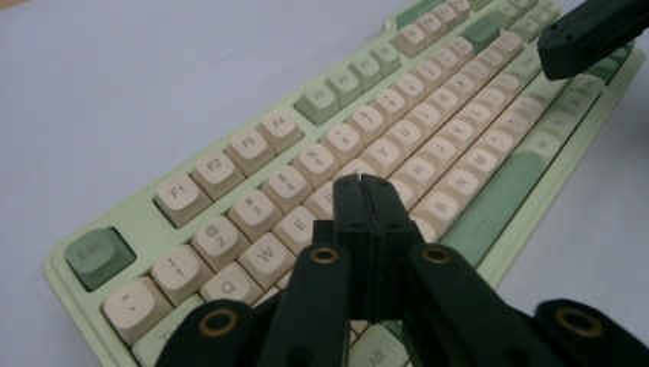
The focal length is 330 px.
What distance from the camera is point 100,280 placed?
0.126 m

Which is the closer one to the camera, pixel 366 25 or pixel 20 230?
pixel 20 230

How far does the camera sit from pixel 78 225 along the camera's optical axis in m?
0.171

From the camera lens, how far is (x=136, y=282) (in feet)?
0.400

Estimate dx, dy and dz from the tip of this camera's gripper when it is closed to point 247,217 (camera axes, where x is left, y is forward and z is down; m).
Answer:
(0.042, 0.026, 0.007)

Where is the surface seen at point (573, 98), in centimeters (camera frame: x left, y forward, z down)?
(-15.1, 20.0, -5.2)

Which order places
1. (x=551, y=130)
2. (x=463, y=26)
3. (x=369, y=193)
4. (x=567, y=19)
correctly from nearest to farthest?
1. (x=369, y=193)
2. (x=567, y=19)
3. (x=551, y=130)
4. (x=463, y=26)

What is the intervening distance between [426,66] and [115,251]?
0.187 meters

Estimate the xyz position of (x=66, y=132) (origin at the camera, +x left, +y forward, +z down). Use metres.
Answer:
(0.161, 0.205, -0.032)

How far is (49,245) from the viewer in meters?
0.165

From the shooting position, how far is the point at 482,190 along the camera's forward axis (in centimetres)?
16.5

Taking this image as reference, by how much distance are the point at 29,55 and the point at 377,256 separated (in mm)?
306

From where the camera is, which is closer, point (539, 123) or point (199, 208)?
point (199, 208)

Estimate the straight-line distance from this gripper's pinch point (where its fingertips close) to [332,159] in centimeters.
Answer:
5.0

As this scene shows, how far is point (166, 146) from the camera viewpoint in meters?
0.203

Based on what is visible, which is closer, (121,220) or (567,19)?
(121,220)

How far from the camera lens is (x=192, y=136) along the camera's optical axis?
0.680 feet

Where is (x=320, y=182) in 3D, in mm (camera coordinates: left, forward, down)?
(2, 157, -1)

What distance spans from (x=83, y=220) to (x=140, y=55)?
0.140 m

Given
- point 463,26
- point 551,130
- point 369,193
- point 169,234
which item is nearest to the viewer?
point 369,193

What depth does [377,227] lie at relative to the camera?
0.074 meters

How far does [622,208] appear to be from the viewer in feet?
0.624

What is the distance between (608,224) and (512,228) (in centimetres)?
7.8

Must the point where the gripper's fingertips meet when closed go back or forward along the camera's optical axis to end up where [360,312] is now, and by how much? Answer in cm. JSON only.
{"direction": "back", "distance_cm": 3.8}

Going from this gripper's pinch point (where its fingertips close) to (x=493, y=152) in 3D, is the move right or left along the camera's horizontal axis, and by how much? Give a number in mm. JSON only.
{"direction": "right", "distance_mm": 79}

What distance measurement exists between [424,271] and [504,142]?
143mm

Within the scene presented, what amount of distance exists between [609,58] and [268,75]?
0.235 metres
